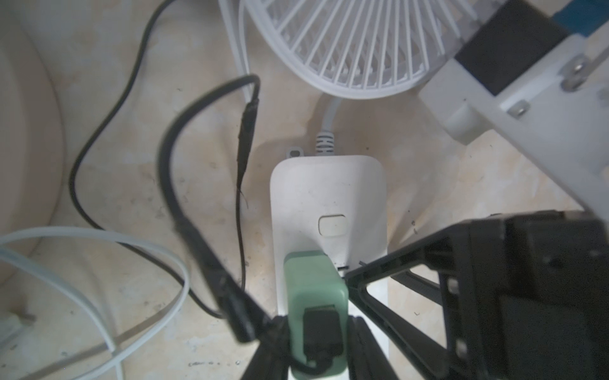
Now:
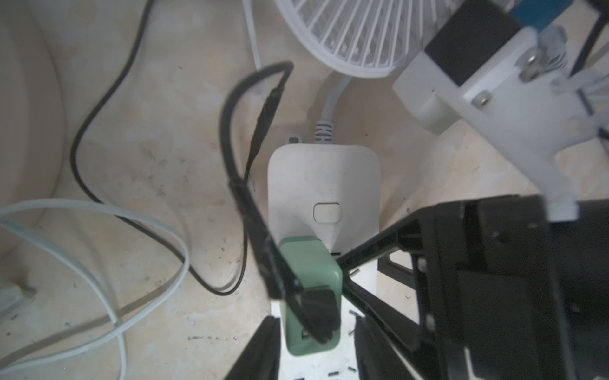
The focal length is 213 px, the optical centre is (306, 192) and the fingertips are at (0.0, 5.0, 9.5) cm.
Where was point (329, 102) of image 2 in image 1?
[328, 113]
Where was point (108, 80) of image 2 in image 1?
[108, 105]
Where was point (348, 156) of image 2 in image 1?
[352, 167]
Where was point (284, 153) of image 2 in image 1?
[285, 167]
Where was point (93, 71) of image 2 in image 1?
[93, 96]
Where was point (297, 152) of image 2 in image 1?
[298, 166]
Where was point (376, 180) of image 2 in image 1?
[382, 190]
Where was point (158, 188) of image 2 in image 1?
[157, 209]
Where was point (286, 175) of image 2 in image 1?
[288, 190]
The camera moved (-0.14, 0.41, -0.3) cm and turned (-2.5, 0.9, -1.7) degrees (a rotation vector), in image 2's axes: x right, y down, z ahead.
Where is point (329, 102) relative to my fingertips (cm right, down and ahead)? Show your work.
Same point in image 1: (328, 113)
Lens distortion: small
With the camera's turn undone = (328, 113) rotated by (2.5, -0.9, 1.7) degrees = (327, 103)
Disparity in x = 327 - 329 = -2 px, too small to triangulate
Estimated depth: about 14.1 cm
Right of the camera: about 1.5 cm
Down from the camera: about -5.6 cm
From the fingertips = (right, down, depth) - fingertips = (1.5, -5.6, 14.1) - (0.0, 5.0, 9.5) = (1.5, -10.6, 4.6) cm
Between the fingers? no
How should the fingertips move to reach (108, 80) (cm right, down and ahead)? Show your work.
Same point in image 1: (108, 105)
Lens distortion: small
With the camera's turn undone = (108, 105) rotated by (2.5, -0.9, 1.7) degrees = (101, 86)
Disparity in x = 101 - 108 = -7 px, too small to triangulate
Estimated depth: about 11.8 cm
Right of the camera: about -11.0 cm
Down from the camera: about -5.9 cm
From the fingertips = (right, down, depth) - fingertips = (-11.0, -5.9, 11.8) - (0.0, 5.0, 9.5) = (-11.0, -10.9, 2.3) cm
Between the fingers? no
